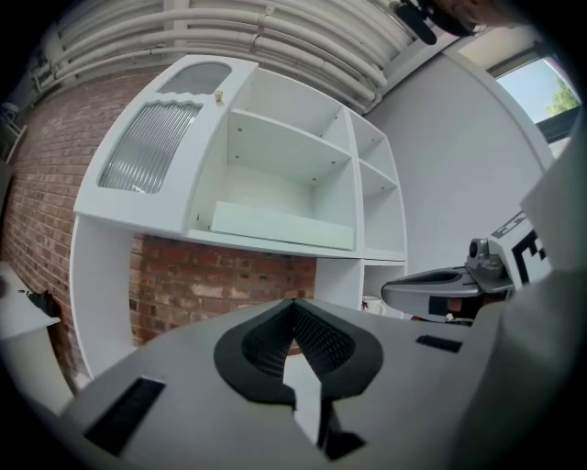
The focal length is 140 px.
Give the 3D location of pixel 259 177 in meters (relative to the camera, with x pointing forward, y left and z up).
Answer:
(0.524, 0.135, 0.224)

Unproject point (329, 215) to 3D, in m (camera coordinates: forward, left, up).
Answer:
(0.482, -0.132, 0.065)

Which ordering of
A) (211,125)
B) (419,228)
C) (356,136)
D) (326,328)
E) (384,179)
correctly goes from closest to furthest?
(326,328)
(211,125)
(384,179)
(356,136)
(419,228)

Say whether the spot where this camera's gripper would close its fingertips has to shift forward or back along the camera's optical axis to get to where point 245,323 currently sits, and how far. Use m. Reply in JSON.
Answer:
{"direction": "back", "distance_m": 0.050}

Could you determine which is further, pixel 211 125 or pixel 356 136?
pixel 356 136

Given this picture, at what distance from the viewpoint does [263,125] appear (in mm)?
312

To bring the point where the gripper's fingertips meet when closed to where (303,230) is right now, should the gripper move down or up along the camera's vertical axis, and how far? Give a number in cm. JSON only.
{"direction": "up", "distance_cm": 5.9}

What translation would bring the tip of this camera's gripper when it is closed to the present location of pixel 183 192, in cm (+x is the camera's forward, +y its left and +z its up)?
(8.3, 19.1, 12.3)

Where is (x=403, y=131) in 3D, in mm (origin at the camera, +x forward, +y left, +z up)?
(766, -865, 800)

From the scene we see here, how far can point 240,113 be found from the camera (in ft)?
0.89

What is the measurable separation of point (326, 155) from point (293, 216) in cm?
27.6

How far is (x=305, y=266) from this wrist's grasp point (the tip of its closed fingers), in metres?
0.53

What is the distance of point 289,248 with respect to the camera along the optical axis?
27.6 cm

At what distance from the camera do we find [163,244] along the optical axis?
1.340 feet

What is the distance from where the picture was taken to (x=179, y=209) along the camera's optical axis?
187 mm

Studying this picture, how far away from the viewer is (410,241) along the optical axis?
0.72m

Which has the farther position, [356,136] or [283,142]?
[356,136]

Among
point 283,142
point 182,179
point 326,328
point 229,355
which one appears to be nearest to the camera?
point 229,355

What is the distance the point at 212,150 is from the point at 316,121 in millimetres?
567

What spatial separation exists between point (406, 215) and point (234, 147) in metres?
1.03

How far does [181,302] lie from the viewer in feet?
1.33

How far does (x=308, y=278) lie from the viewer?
0.62 m

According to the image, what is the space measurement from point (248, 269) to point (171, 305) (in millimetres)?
340

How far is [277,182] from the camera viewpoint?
1.812ft

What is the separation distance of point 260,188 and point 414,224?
918mm

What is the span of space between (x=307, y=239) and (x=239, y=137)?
360 mm

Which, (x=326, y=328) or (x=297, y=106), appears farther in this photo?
(x=297, y=106)
